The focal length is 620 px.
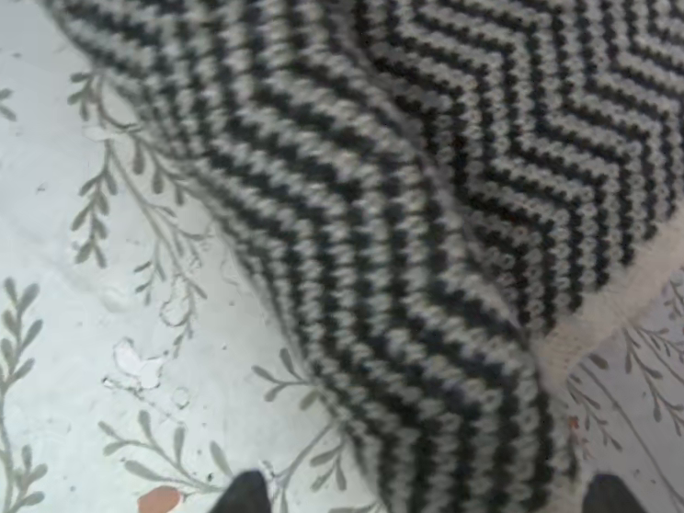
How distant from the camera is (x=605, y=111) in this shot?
0.18m

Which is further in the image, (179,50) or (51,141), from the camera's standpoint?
(51,141)

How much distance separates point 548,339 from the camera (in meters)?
0.18

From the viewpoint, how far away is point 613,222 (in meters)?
0.18

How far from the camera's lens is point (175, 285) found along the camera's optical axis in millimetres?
187

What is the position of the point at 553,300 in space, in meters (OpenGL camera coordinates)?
(0.065, -0.012, -0.184)

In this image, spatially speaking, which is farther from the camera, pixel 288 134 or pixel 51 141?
pixel 51 141

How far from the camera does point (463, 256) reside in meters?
0.13

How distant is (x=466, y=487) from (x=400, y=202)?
0.06m

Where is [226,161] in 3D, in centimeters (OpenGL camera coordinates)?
(-2.5, 2.1, -14.0)

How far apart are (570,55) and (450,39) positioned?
0.04 m

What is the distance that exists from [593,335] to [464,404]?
76 millimetres

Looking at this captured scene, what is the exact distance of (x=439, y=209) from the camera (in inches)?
5.07

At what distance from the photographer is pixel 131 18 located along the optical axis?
14.1cm

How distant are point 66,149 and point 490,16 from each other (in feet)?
0.42

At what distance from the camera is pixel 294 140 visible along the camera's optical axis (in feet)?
0.44

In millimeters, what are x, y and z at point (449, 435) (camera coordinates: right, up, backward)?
(24, -34, -135)

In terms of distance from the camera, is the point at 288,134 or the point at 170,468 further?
the point at 170,468

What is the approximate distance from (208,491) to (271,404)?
2.7 cm

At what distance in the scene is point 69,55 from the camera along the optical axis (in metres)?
0.18
